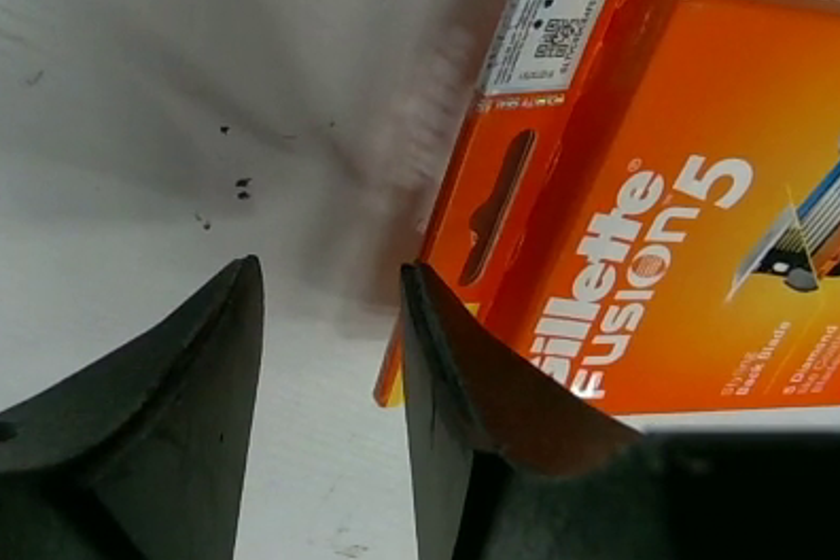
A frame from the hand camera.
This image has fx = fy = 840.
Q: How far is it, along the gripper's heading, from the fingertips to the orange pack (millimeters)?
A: 17
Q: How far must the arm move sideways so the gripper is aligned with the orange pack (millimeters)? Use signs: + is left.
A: -75
